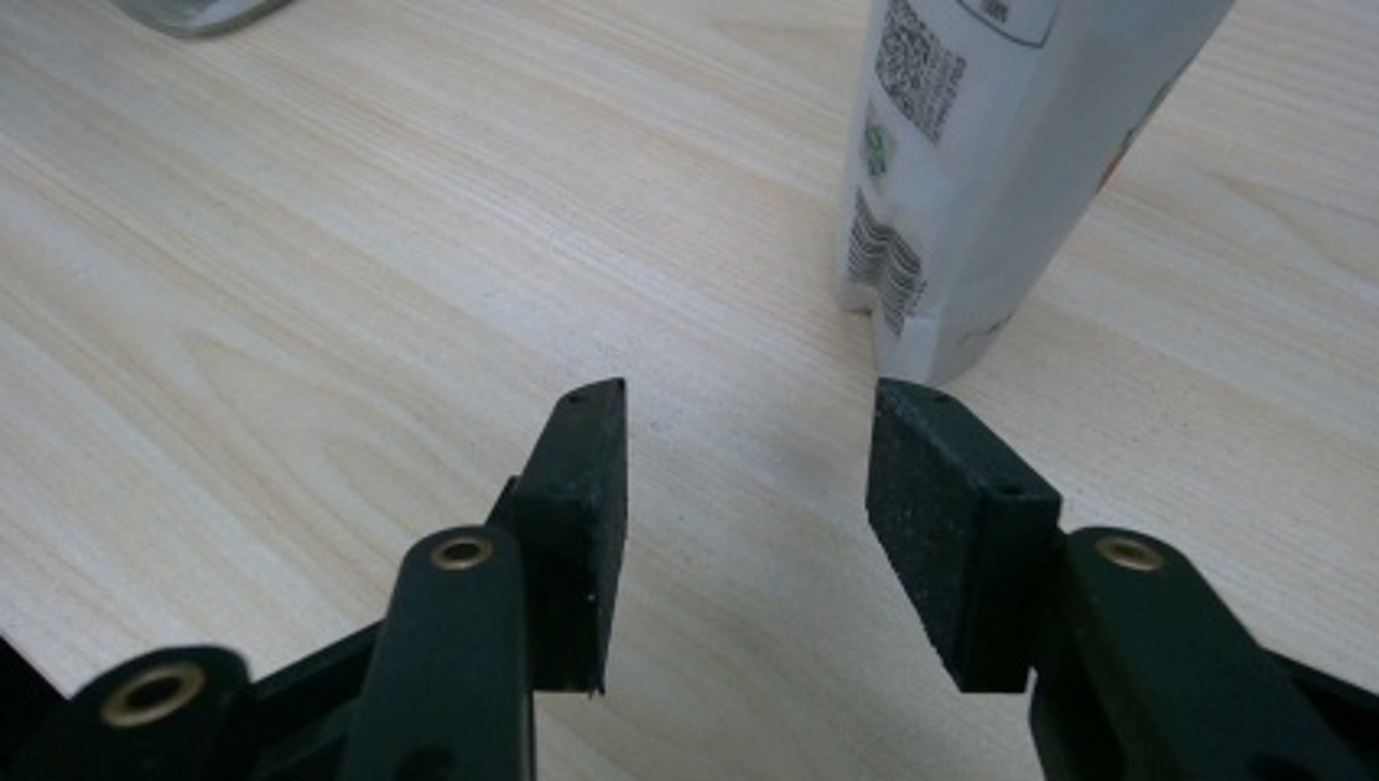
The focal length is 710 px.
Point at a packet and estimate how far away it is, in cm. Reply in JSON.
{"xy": [1013, 89], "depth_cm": 9.0}
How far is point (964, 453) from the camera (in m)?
0.08
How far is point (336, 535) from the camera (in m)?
0.15
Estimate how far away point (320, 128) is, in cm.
20.9
